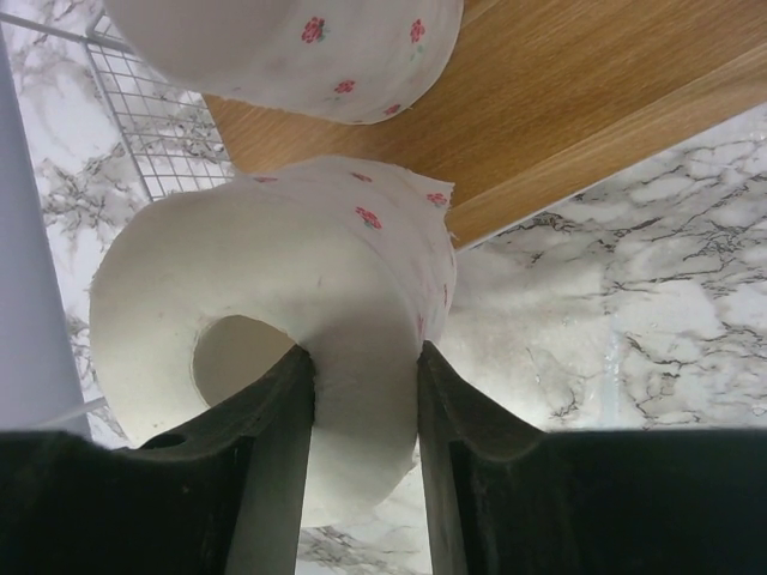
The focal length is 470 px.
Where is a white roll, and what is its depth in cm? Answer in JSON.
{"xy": [342, 60], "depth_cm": 17.4}
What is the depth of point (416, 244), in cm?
15.5
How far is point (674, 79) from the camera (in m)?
0.191
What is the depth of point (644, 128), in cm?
20.0
